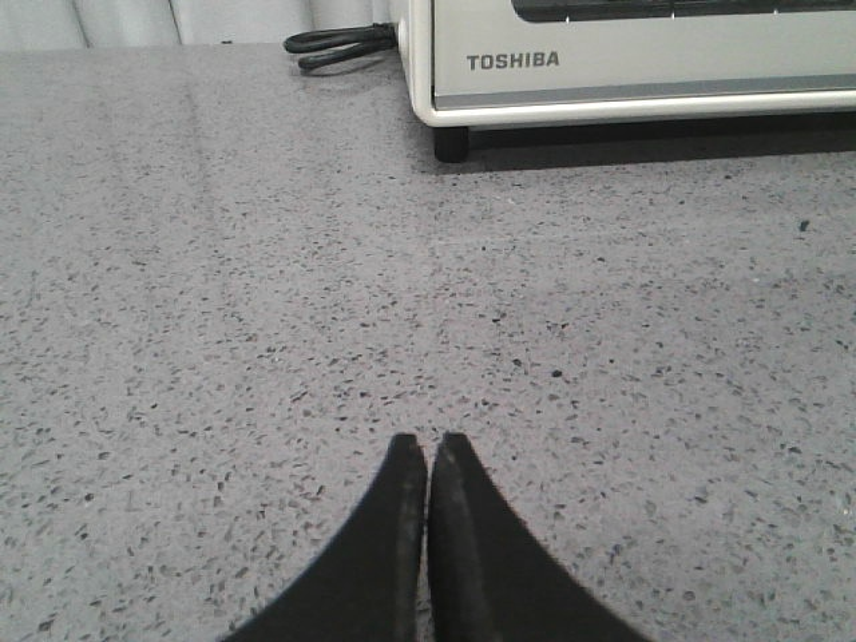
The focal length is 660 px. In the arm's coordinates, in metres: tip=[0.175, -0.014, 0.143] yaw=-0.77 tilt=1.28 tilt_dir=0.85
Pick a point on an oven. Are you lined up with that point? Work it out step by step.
Oven: pixel (642, 60)
Where the gripper would land if lowered vertically: (448, 603)
Offset right in the image ≈ 0.092 m
Offset up in the image ≈ 0.211 m
Image right, in the arm's axes = (cos(yaw), sin(yaw)) = (cos(-0.77), sin(-0.77)) = (0.718, -0.696)
Image up, in the arm's axes = (-sin(yaw), cos(yaw)) = (0.696, 0.718)
Move = offset right * image right + offset up * image up = 0.092 * (0.718, -0.696) + 0.211 * (0.696, 0.718) = (0.213, 0.087) m
New position = tip + move = (0.175, -0.014) + (0.213, 0.087) = (0.388, 0.073) m
Distance to move = sqrt(0.213^2 + 0.087^2) = 0.230 m
Lined up (within 0.02 m)? 0.230 >= 0.02, so no
